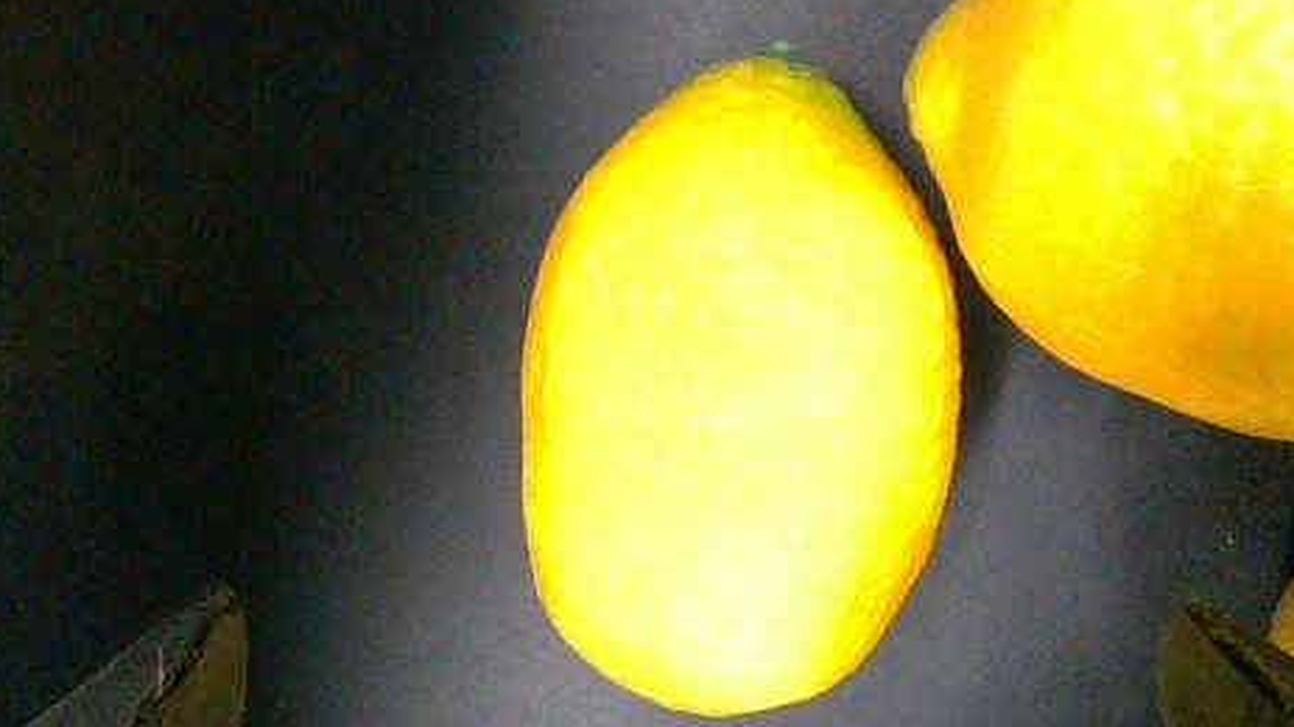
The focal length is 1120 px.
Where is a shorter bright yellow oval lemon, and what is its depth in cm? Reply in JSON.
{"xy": [742, 342], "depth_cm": 11.9}
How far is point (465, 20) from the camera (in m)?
0.17
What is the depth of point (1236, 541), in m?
0.16
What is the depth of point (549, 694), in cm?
19.4
